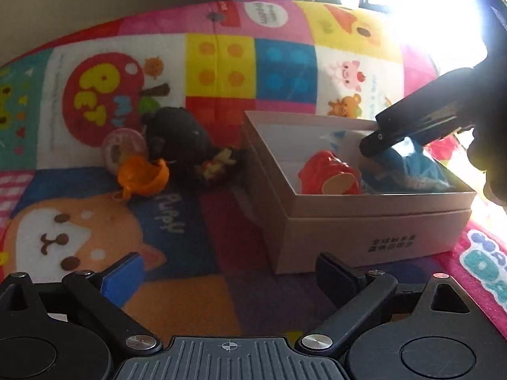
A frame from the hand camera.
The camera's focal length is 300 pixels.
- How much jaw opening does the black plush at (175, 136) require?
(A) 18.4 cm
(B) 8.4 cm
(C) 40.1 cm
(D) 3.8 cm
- (B) 8.4 cm
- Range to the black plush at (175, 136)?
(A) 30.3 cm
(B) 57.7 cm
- (A) 30.3 cm
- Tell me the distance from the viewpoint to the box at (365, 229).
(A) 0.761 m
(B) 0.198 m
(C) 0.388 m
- (B) 0.198 m
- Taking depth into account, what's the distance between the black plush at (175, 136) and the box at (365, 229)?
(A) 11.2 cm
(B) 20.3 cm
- (B) 20.3 cm
